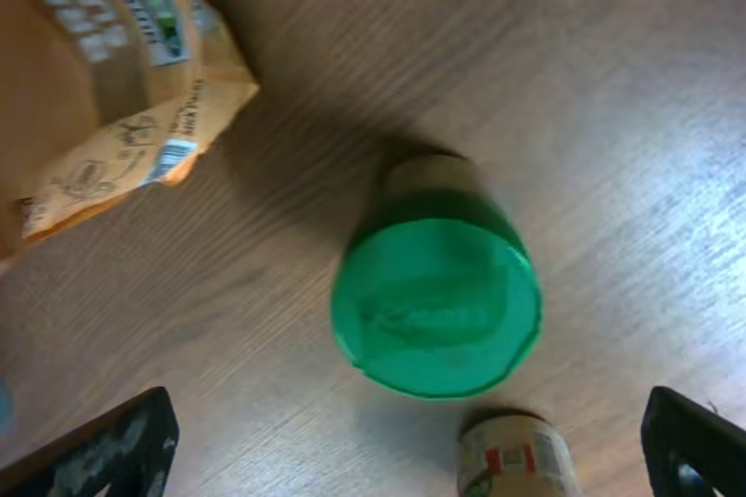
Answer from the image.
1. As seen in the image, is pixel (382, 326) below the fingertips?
No.
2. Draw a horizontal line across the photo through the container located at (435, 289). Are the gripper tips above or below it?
In the photo, the gripper tips are below the container located at (435, 289).
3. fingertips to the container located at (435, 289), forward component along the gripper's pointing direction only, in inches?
That'd be 1.8 inches.
